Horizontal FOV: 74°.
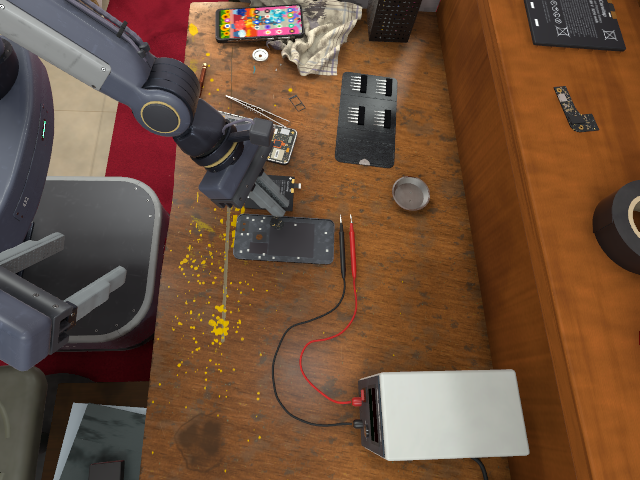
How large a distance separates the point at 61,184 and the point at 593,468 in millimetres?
1368

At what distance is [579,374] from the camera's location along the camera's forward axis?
0.259 meters

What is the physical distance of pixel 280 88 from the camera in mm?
791

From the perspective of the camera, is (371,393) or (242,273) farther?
(242,273)

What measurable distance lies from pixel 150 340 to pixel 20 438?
1.688 feet

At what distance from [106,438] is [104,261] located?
0.480 metres

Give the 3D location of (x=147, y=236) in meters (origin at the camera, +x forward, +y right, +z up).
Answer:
(1.196, -0.482, 0.010)

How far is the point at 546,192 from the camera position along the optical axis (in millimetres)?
302

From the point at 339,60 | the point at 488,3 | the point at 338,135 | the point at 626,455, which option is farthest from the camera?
the point at 339,60

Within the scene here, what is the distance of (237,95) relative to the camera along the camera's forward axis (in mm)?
778

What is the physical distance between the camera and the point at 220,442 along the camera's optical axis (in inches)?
22.71

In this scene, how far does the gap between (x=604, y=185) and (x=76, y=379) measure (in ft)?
4.628

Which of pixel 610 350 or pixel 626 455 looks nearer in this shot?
pixel 626 455

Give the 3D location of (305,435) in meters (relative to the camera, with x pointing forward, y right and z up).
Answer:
(0.589, -0.020, -0.269)

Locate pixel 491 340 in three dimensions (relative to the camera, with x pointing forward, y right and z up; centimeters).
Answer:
(64.7, 25.9, -15.2)

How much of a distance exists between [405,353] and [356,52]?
57.4 centimetres

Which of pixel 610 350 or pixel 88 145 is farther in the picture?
pixel 88 145

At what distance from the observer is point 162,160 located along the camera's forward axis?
5.131 ft

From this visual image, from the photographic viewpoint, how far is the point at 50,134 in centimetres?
76.7

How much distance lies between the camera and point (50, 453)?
850 millimetres

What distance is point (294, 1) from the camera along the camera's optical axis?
852mm

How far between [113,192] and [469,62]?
1.003m

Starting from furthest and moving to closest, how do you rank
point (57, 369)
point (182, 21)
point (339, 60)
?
point (182, 21), point (57, 369), point (339, 60)
